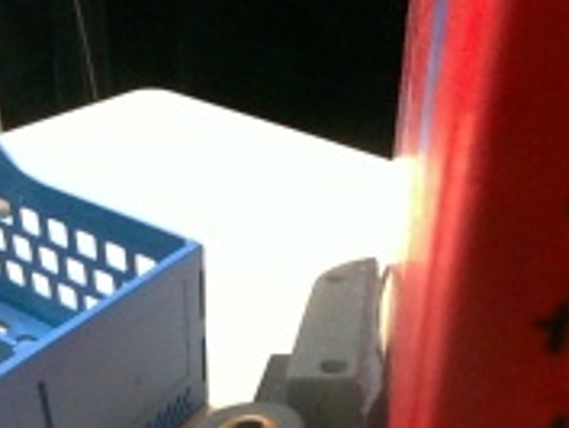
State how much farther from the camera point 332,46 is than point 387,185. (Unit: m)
Approximately 0.87 metres
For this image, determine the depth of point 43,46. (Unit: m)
Approximately 1.52 metres
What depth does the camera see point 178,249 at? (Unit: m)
Approximately 0.30 metres
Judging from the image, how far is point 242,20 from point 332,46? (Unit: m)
Approximately 0.26 metres
